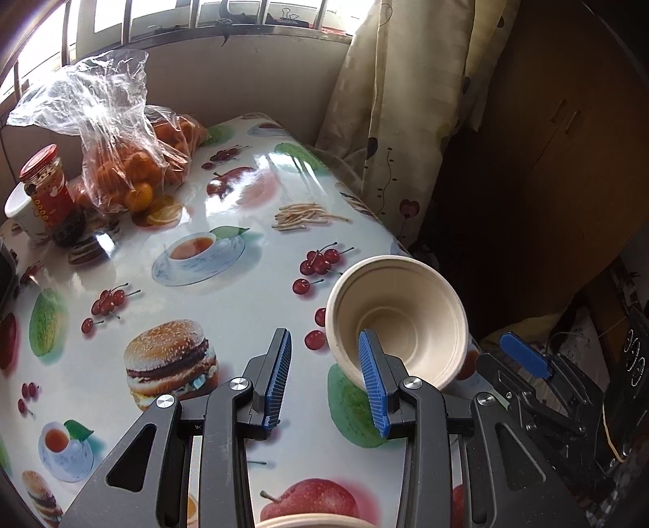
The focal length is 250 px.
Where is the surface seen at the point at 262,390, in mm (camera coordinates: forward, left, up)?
(76, 20, -40)

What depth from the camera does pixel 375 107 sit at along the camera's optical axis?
13.92 inches

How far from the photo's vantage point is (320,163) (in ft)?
1.240

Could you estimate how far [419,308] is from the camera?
0.238 metres

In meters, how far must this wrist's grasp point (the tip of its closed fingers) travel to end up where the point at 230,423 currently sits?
0.076

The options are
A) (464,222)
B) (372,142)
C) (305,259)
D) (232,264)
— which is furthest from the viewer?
(464,222)

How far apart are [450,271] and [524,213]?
0.361m

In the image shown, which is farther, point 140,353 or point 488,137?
point 488,137

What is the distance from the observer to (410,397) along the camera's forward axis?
70 mm

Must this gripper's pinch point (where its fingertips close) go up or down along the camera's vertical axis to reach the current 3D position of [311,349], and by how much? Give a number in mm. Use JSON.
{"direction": "down", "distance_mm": 35}

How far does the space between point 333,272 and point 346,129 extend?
1.499 ft

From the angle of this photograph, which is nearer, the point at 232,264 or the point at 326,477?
the point at 326,477

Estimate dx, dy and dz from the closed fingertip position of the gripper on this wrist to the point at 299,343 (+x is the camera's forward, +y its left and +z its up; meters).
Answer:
(0.091, 0.022, -0.030)

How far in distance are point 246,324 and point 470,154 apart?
0.854 metres

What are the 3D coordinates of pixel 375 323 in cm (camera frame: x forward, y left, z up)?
(24.2, -5.3, -5.0)

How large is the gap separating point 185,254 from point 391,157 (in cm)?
37.8

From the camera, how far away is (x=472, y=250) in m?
0.790

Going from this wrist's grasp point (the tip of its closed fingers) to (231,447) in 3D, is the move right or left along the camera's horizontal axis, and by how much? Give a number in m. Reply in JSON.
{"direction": "left", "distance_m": 0.024}

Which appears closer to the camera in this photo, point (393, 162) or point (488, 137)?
point (393, 162)

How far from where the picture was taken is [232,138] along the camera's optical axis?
380 mm

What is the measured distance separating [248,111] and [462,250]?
32.35 inches

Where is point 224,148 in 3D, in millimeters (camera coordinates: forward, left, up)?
(364, 167, 210)

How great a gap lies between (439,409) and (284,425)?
0.524ft

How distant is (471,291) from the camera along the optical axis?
838mm

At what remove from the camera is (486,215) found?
2.316ft

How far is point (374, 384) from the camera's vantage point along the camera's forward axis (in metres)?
0.081

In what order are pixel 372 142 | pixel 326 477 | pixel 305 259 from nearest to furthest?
pixel 326 477
pixel 305 259
pixel 372 142
